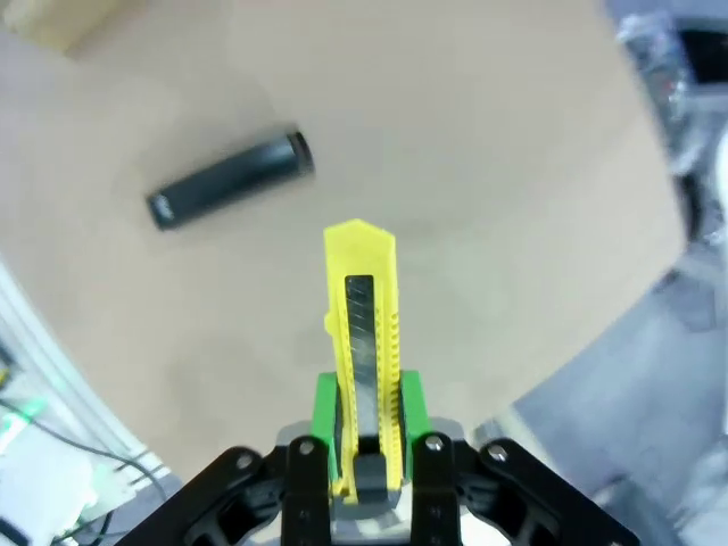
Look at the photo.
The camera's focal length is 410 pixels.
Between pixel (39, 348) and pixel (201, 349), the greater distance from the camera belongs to pixel (39, 348).
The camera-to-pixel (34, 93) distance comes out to 23.7 cm.
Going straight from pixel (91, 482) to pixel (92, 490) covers 1.4 cm.
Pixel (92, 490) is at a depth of 43.7 cm.
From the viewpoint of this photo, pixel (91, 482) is 43.7 cm away.
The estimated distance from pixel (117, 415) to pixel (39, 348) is 21.9 cm.
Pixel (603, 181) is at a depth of 34.1 cm.
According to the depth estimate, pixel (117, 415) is 31.8 cm from the camera.
